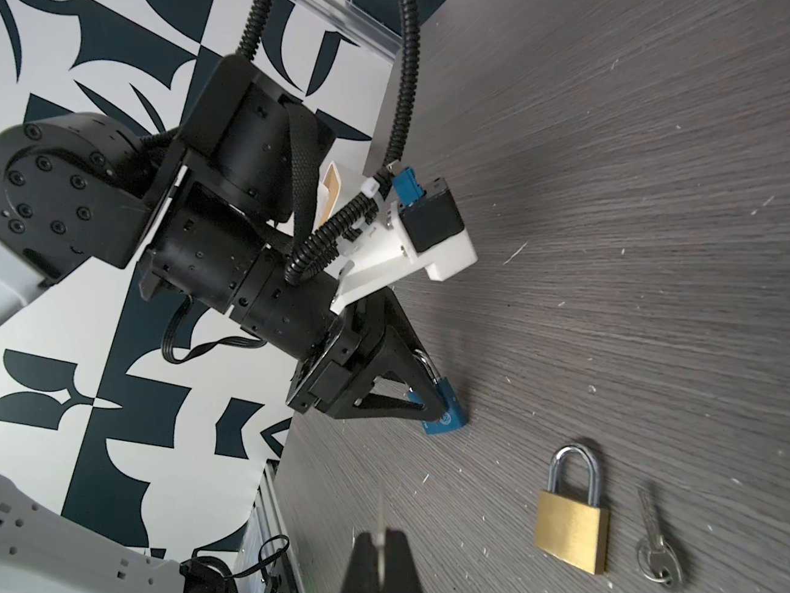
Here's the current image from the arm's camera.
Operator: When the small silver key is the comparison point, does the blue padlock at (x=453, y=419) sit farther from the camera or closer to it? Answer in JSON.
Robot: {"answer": "farther"}
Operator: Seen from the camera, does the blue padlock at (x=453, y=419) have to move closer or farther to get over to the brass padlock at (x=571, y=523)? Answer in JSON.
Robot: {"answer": "closer"}
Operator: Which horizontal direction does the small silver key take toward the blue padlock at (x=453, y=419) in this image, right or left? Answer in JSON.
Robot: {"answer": "left"}
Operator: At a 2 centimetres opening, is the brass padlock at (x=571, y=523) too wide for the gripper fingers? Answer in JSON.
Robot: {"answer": true}
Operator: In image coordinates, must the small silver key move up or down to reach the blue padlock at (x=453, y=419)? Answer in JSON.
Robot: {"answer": "up"}
